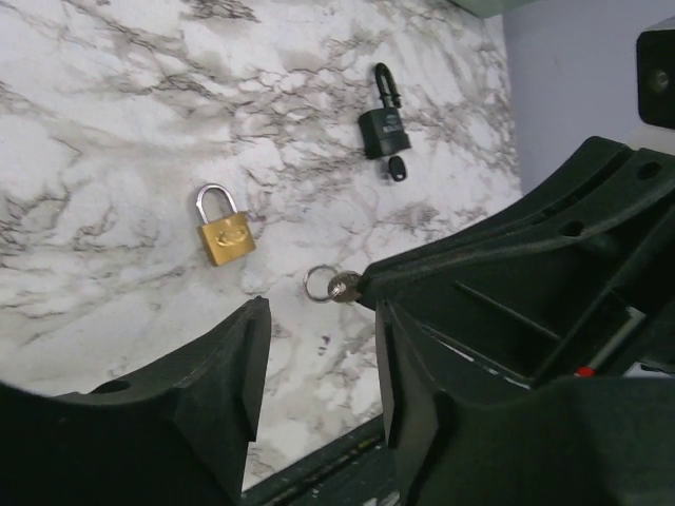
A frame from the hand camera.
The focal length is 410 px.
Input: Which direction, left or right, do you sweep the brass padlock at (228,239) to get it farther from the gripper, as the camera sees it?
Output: left
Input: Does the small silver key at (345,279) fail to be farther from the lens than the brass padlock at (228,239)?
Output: yes
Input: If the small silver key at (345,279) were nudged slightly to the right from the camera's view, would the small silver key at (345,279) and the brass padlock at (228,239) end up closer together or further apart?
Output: further apart
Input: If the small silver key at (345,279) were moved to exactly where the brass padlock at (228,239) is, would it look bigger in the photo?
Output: no
